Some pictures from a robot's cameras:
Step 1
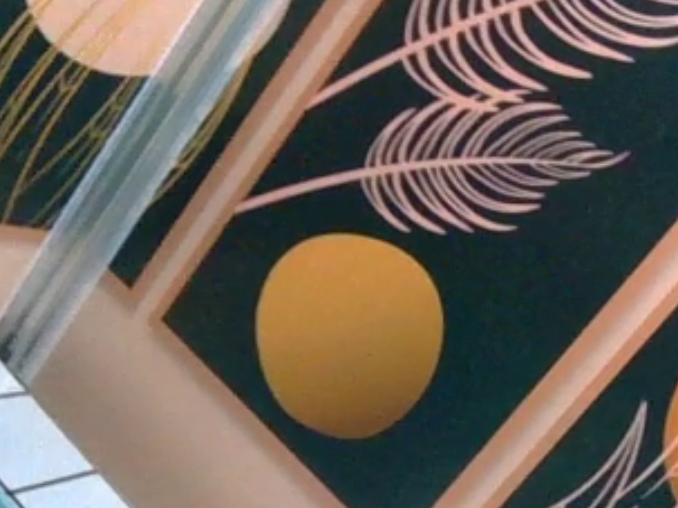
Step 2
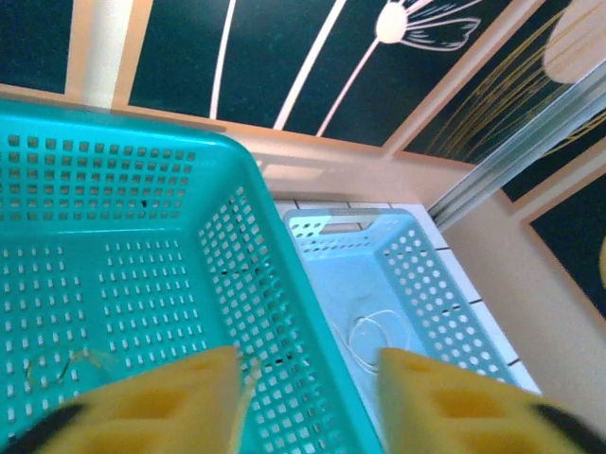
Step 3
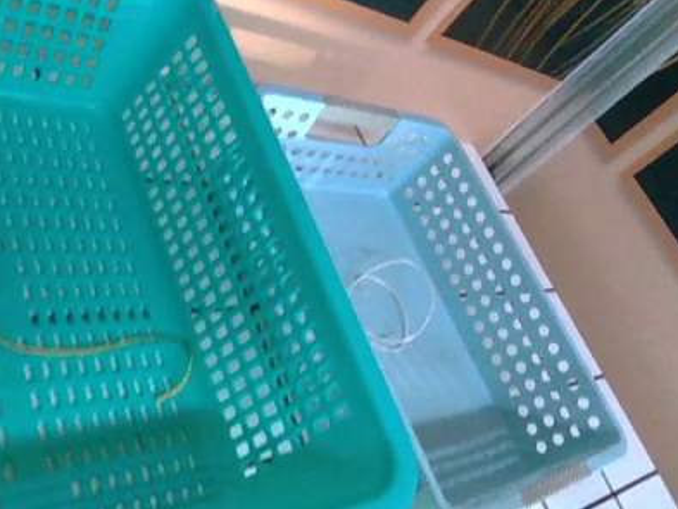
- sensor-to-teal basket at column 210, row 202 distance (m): 0.388
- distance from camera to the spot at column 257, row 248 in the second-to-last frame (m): 0.315
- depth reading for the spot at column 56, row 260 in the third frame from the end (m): 0.874
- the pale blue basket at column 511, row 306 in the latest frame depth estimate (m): 0.533
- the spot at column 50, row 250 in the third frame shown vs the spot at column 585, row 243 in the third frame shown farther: spot at column 585, row 243 in the third frame shown
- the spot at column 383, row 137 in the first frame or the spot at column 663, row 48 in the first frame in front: spot at column 663, row 48 in the first frame
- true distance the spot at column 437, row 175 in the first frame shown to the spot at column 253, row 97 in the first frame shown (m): 0.189
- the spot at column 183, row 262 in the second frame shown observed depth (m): 0.360
